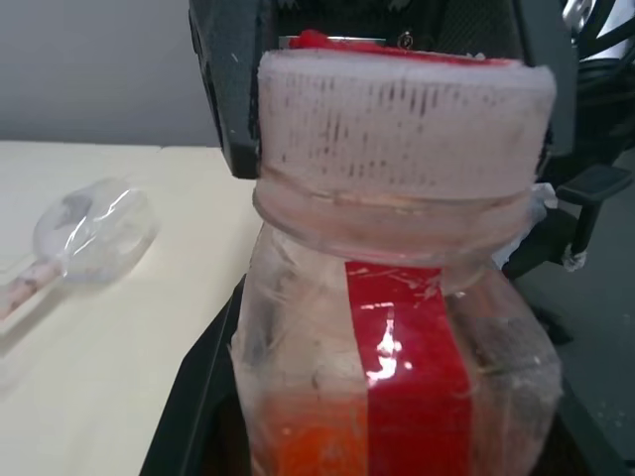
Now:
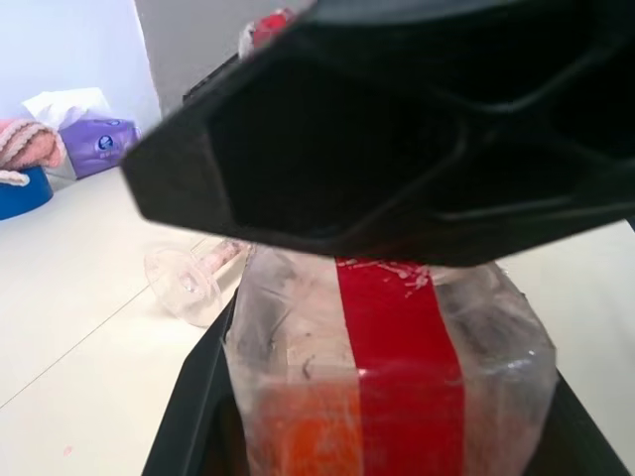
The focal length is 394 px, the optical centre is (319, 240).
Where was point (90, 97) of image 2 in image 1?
out of view
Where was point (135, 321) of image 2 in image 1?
out of view
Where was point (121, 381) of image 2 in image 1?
out of view
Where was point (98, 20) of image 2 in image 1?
out of view
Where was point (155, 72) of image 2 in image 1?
out of view
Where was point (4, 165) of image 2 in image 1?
out of view
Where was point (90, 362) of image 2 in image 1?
out of view
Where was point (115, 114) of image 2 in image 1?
out of view
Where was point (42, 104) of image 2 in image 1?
out of view
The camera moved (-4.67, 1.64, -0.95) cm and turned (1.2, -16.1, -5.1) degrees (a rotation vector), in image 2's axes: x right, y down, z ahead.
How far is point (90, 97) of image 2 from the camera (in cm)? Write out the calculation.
In image 1: out of view, so can't triangulate
Depth ≈ 63.8 cm
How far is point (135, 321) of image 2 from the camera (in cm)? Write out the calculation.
In image 1: out of view, so can't triangulate
Depth ≈ 29.5 cm
